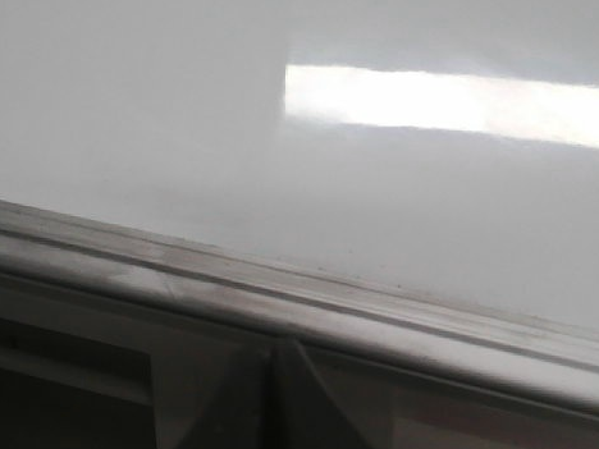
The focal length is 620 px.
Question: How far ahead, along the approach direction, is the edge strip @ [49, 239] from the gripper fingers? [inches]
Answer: 3.1 in

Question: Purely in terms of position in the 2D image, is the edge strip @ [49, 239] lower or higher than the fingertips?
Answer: higher

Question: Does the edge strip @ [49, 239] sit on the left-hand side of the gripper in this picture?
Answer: yep

